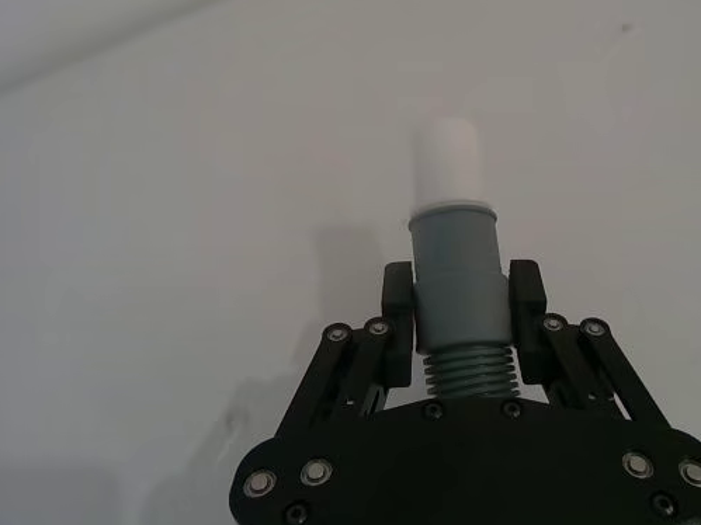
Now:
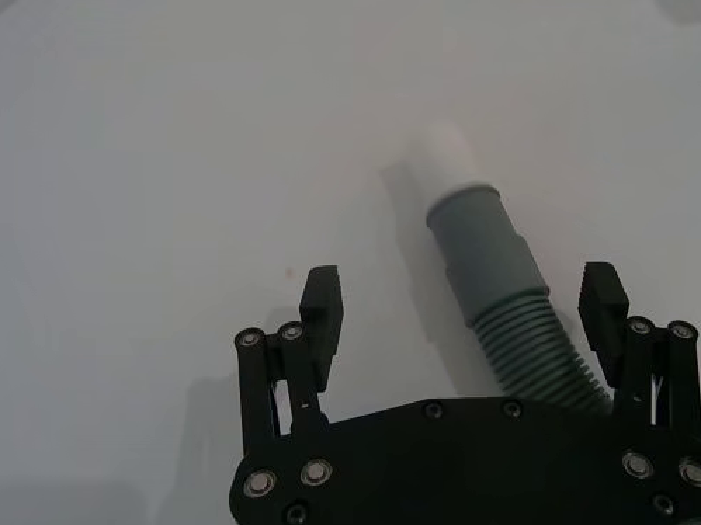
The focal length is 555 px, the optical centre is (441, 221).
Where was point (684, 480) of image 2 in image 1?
on the gripper
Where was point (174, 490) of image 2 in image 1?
[275, 328]
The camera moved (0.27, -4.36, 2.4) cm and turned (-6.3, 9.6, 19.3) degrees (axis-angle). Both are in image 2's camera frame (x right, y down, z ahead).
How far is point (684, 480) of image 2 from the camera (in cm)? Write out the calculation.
Match in image 1: it moves with the camera, so can't triangulate
Depth ≈ 10.9 cm
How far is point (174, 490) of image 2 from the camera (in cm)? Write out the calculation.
Match in image 1: (275, 328)
Lens distortion: small
Without the rotation = (275, 328) rotated by (6.3, -9.6, -19.3) degrees = (211, 338)
Disparity in y = 338 − 490 = -152 px
Pixels from centre = 338 − 221 = 117 px
Depth = (focal length × move down − pixels from centre × move ahead) ÷ disparity = (555 × (-4.36) − 117 × 2.4) ÷ (-152) = (-2419.8 − 280.8) ÷ (-152) = -2700.6 ÷ (-152) = 17.8 cm
